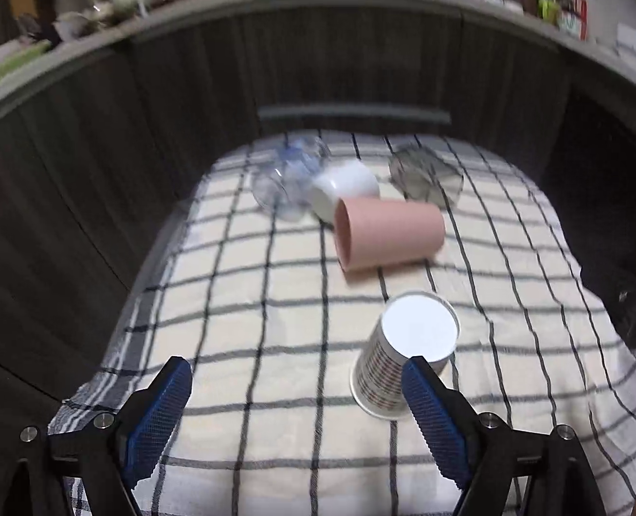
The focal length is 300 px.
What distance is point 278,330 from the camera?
27.0cm

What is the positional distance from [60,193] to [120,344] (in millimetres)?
520

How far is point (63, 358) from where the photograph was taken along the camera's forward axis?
19.07 inches

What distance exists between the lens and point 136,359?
247mm

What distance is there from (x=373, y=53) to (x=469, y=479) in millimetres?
879

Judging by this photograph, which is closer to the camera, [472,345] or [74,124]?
[472,345]

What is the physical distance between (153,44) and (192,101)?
23.9cm

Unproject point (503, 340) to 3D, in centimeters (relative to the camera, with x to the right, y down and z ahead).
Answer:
(18.8, 7.9, 25.1)

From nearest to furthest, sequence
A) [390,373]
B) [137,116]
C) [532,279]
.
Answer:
[390,373] → [532,279] → [137,116]

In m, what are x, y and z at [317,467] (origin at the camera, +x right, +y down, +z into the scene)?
(0.002, 0.157, 0.185)

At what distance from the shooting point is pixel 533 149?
0.788 meters

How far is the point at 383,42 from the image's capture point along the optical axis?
640 millimetres

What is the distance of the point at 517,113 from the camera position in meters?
0.717

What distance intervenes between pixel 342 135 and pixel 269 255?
1.074 ft

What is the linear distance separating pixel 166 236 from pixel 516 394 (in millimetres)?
1127

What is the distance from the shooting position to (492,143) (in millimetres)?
818

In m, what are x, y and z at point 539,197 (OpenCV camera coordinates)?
(0.390, -0.112, 0.411)

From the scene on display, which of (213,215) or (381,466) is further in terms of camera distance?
(213,215)

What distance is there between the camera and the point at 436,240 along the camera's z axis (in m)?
0.293

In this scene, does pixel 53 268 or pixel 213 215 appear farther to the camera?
pixel 53 268

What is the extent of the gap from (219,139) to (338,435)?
3.049ft

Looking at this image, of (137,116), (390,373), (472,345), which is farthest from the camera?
(137,116)

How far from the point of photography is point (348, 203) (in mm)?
280
